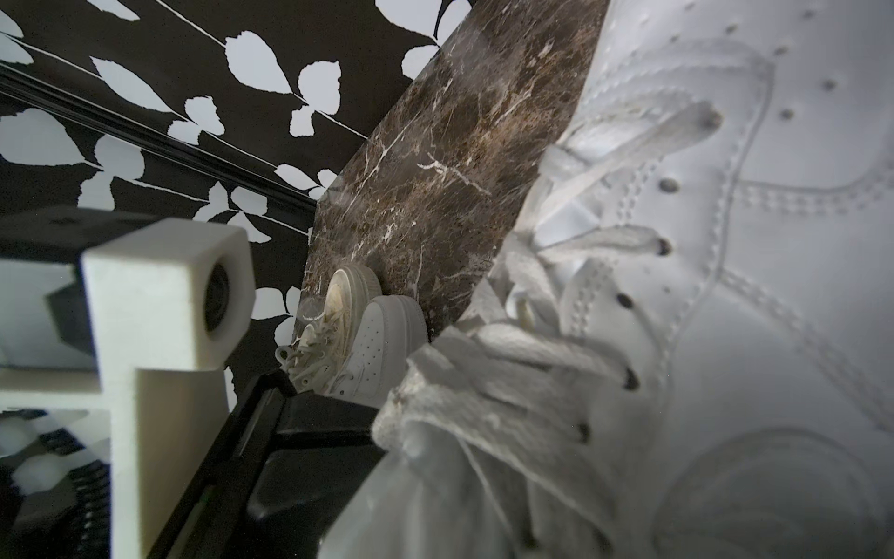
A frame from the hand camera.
Based on this wrist cam shot, is the white perforated leather sneaker at (392, 332) left of where the TCP is now? Yes or no?

yes

What's the forward offset of the white perforated leather sneaker at (392, 332) from the fingertips along the tool axis (cm)?

17.8

Suppose you drive the end effector forward by 50 cm. Would you still come up short of the shoe at (312, 362)? Yes or no?

no

Is the shoe at (312, 362) to the gripper's left or to its right?

left

